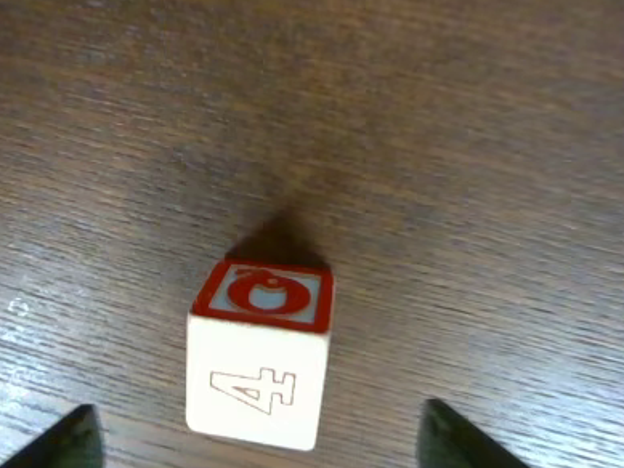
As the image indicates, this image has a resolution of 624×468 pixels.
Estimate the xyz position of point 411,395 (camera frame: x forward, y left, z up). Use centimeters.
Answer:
(14.1, -2.6, -4.3)

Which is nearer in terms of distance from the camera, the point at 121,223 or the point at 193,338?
the point at 193,338

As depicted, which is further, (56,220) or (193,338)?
(56,220)

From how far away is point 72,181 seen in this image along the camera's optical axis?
12.9 centimetres

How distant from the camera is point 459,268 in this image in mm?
127

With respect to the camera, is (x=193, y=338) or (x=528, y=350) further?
(x=528, y=350)

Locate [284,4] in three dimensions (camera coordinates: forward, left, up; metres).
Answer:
(0.110, 0.006, 0.048)

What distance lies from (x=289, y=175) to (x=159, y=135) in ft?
0.107

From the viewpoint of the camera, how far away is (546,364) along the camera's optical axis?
0.134 meters

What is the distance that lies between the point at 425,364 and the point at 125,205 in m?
0.088

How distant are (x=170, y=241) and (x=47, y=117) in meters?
0.043

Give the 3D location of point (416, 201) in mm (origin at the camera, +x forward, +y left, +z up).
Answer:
(123, -24, 7)

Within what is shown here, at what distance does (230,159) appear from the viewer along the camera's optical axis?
12.3 centimetres

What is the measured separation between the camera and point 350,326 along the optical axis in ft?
0.445

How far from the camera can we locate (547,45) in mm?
109

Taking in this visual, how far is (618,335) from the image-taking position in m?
0.130

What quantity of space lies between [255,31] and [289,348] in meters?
0.068

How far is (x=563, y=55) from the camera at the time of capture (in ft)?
0.360

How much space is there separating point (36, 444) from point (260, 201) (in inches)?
2.83

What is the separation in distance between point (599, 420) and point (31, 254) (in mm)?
157

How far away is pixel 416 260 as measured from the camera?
128 millimetres
